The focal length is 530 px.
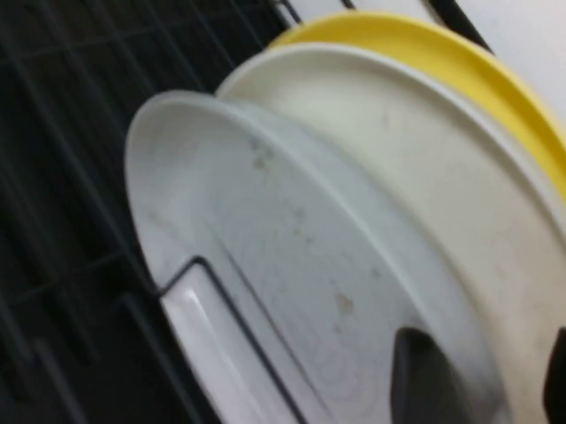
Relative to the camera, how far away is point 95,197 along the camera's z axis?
11.40 inches

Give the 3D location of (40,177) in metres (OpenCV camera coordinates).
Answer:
(-0.125, -0.022, 0.285)

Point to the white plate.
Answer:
[424,169]

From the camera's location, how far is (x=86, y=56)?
12.73 inches

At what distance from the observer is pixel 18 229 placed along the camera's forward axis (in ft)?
0.887

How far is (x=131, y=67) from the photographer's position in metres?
0.330

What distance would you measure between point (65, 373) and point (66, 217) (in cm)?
8.0

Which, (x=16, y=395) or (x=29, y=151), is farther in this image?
(x=29, y=151)

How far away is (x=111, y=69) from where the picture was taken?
32.7cm

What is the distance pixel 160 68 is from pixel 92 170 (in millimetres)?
86

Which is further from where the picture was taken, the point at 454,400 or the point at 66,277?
the point at 66,277

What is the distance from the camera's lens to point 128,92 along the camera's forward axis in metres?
0.325

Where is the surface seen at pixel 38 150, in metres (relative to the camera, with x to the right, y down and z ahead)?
(-0.128, -0.037, 0.291)

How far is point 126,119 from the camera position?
0.317 m

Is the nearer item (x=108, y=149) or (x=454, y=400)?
(x=454, y=400)

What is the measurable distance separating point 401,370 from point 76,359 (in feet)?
0.668

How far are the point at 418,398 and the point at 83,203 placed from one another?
24.3 cm

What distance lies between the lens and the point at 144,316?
0.274 meters
